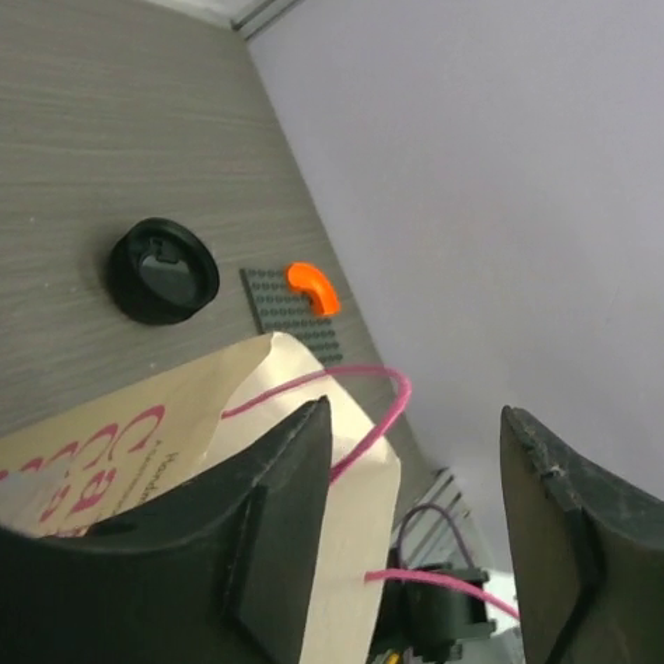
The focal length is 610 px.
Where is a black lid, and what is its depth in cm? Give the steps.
Pixel: (164, 279)
Endpoints: (124, 235), (195, 313)
Apparent size = sqrt((195 - 124)^2 + (313 - 235)^2) = 105 px
Actual size ≈ 8.8 cm
Depth = focal length * actual size / apparent size = 610 * 8.8 / 105 = 51.1 cm
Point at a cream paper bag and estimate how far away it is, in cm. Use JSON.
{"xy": [79, 468], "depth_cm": 27.7}
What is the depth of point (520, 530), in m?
0.114
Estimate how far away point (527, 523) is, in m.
0.108
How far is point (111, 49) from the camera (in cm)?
63.7
